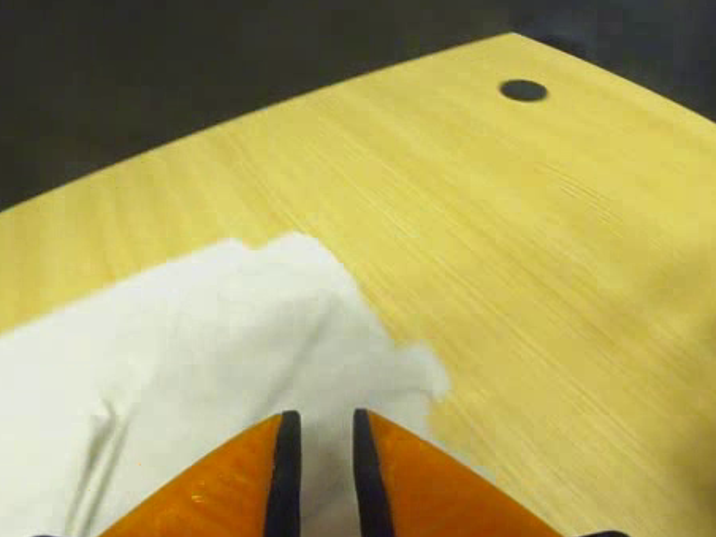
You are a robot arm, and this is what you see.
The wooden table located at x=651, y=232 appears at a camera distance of 13.4 in.
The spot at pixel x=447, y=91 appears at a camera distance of 19.2 in.
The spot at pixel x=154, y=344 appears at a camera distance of 12.2 in.
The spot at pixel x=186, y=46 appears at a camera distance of 13.6 in.
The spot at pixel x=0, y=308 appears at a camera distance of 13.2 in.
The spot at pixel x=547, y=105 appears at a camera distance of 18.4 in.
